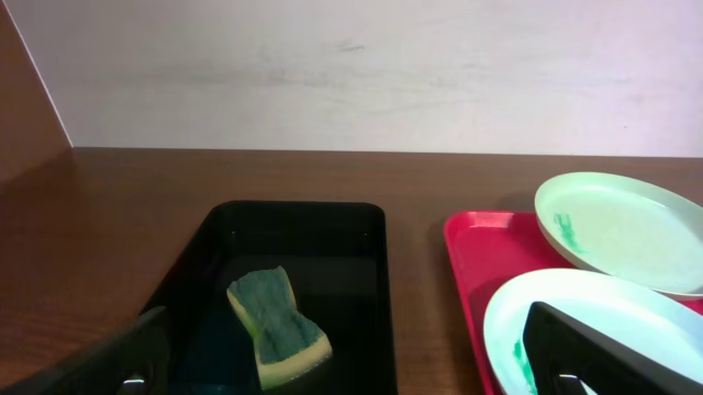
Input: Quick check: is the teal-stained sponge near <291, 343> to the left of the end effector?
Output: yes
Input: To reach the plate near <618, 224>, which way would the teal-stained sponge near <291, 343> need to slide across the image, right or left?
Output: right
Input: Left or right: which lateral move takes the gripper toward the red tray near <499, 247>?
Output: right
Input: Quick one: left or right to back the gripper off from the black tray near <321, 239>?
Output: right
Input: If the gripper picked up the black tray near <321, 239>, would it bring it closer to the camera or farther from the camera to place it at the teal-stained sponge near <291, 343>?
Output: closer
